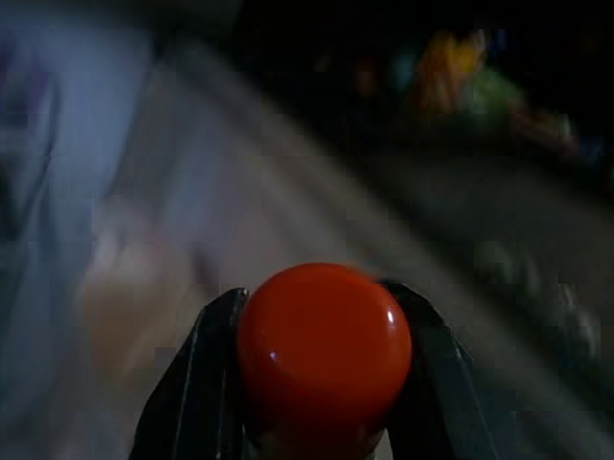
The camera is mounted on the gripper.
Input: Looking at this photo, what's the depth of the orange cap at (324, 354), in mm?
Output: 75 millimetres
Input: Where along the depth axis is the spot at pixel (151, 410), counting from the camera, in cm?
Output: 7.3 centimetres
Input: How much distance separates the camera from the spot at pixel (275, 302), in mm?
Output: 81 millimetres
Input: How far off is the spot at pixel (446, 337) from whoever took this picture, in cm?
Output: 8.3 centimetres
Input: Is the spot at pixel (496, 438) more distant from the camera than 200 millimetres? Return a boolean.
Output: false
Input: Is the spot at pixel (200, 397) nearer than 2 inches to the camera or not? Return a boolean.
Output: false
